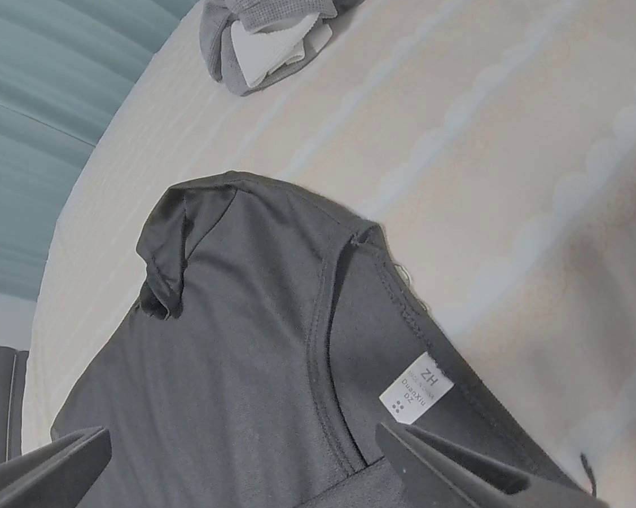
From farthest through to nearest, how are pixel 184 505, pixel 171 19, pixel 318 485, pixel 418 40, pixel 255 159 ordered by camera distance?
pixel 171 19, pixel 255 159, pixel 418 40, pixel 184 505, pixel 318 485

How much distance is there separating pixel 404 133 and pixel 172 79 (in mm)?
582

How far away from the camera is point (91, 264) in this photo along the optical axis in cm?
45.0

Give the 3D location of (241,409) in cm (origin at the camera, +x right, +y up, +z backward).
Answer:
(-4.6, -10.1, -16.9)

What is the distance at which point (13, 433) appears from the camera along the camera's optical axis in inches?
40.57

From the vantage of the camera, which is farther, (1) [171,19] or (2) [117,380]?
(1) [171,19]

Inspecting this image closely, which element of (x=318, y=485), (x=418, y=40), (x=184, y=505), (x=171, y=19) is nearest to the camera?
(x=318, y=485)

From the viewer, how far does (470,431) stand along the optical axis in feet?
0.358

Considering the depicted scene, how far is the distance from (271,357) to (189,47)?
703 millimetres

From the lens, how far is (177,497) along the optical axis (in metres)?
0.162

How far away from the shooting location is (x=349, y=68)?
228 mm

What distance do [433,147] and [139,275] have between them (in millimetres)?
326

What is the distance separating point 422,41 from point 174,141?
1.125 feet

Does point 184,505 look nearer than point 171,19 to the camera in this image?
Yes

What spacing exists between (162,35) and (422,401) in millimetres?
1600

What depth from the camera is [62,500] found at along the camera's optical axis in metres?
0.039

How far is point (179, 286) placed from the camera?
24.5cm

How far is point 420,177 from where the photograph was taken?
16.6cm

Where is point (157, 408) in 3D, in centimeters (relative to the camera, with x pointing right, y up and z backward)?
(-13.6, -13.8, -20.9)

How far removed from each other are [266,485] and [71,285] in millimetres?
641

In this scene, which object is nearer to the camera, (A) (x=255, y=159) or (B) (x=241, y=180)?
(B) (x=241, y=180)

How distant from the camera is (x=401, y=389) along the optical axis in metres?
0.131

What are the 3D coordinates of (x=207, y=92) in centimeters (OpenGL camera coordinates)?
(-14.5, 23.7, -37.4)
